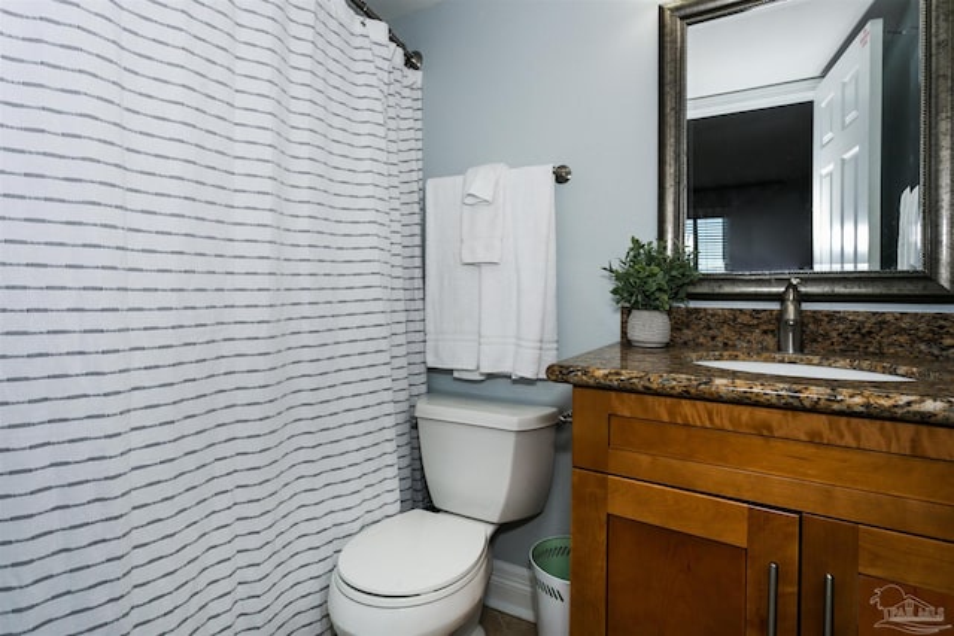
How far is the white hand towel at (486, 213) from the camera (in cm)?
165.6
